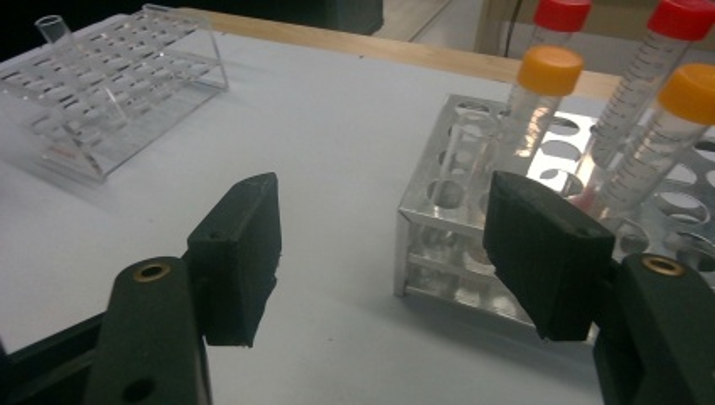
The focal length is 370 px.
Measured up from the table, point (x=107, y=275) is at 0.0 centimetres.
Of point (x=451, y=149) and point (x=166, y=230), point (x=451, y=149) is higher.
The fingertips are 10.3 centimetres off the table.
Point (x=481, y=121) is 7.3 centimetres above the table.
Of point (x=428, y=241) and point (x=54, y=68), point (x=54, y=68) is higher.
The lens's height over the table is 19.0 centimetres.
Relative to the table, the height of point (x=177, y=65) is 3.4 centimetres.
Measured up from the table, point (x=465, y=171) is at 7.4 centimetres.
